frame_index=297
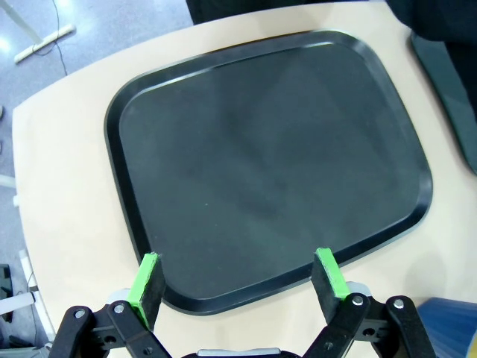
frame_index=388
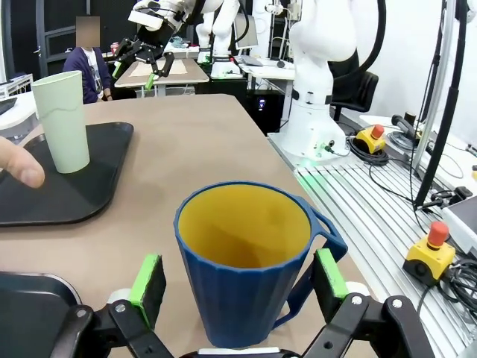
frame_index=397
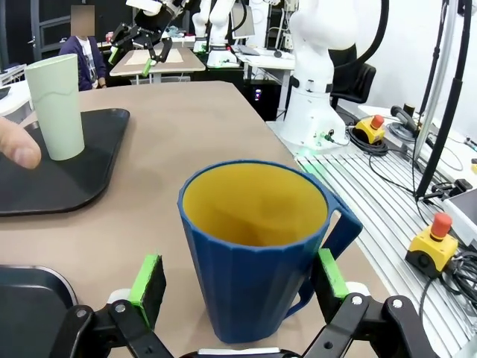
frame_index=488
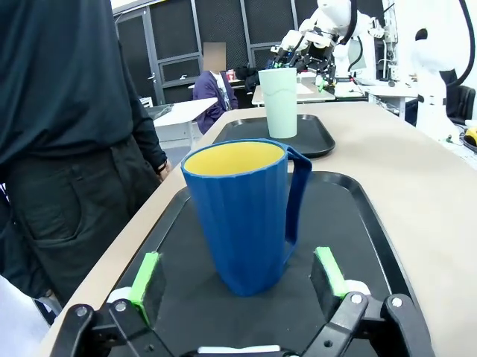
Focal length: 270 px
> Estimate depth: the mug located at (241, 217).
17.5 cm.
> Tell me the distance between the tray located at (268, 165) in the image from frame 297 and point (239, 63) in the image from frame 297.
12.5 cm.
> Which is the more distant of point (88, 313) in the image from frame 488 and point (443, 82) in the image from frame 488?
Point (443, 82) in the image from frame 488.
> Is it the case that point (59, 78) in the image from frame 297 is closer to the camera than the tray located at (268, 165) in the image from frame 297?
No.
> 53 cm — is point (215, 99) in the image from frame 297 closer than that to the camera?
Yes.
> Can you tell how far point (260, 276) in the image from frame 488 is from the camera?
20.7 cm.
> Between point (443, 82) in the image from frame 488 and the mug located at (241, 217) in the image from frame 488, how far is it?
98.3 cm.
